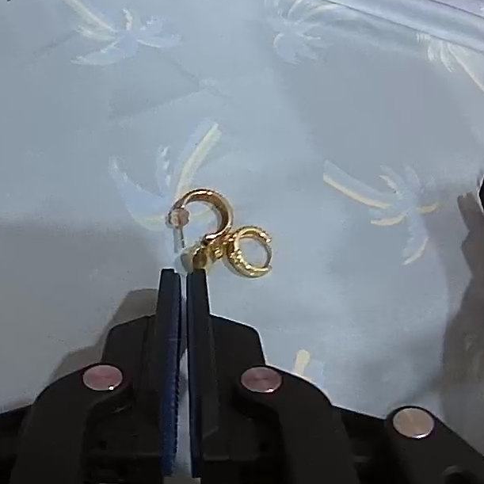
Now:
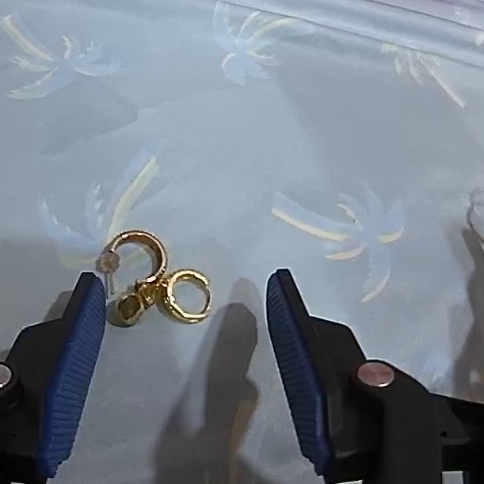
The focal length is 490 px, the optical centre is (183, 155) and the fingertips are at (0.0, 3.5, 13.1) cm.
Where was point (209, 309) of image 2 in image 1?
[271, 264]
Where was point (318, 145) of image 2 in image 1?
[362, 121]
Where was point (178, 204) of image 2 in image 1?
[240, 168]
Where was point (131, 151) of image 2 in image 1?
[194, 118]
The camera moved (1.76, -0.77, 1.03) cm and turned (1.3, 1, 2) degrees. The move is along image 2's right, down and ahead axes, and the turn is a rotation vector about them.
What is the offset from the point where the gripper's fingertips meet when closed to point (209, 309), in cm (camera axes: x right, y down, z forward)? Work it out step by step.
In image 1: (271, 264)
Lens distortion: small
Corrected for the turn = (271, 264) rotated by (-1.3, -1, -2) degrees = (267, 272)
Parallax in x = 267 − 209 = 58 px
Pixels from centre = 267 − 183 = 84 px
Depth = (focal length × move right − pixels from centre × move ahead) ÷ parallax = (490 × 1.76 − 84 × 1.03) ÷ 58 = (862.4 − 86.52) ÷ 58 = 775.88 ÷ 58 = 13.4 cm
Right of the camera ≈ 0.7 cm
Down from the camera ≈ 4.4 cm
From the fingertips = (right, down, depth) − fingertips = (0.7, 4.4, 13.4) − (0.0, 3.5, 13.1) = (0.7, 0.9, 0.3) cm
Between the fingers? yes
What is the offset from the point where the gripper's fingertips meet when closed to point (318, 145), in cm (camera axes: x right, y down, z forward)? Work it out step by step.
In image 1: (362, 121)
Lens distortion: too large to triangulate
Estimated depth ≈ 17.8 cm
Right of the camera = (x − centre x) × depth ÷ focal length = (318 − 183) × 17.8 ÷ 490 = 4.9 cm
Down from the camera = (y − centre y) × depth ÷ focal length = (145 − 155) × 17.8 ÷ 490 = -0.4 cm
From the fingertips = (right, down, depth) − fingertips = (4.9, -0.4, 17.8) − (0.0, 3.5, 13.1) = (4.9, -3.9, 4.7) cm
Between the fingers? no
